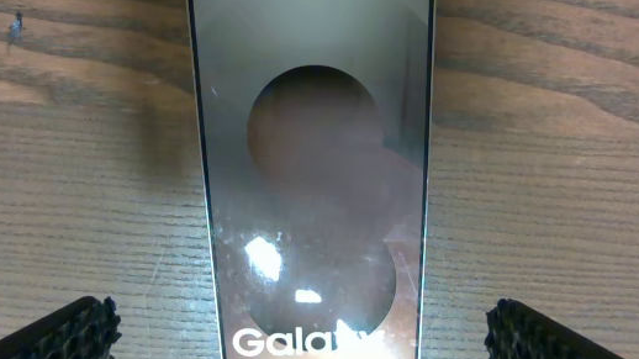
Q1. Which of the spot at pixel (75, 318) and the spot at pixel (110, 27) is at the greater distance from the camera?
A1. The spot at pixel (110, 27)

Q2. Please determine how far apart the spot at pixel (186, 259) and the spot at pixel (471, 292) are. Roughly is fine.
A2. 11 cm

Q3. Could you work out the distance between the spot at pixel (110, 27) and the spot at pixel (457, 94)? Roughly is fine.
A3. 12 cm

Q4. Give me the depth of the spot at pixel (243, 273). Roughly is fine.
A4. 14 cm

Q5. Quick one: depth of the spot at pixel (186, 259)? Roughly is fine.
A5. 15 cm

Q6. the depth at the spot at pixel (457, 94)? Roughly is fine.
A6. 14 cm

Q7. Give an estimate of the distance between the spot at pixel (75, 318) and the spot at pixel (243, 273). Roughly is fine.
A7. 6 cm

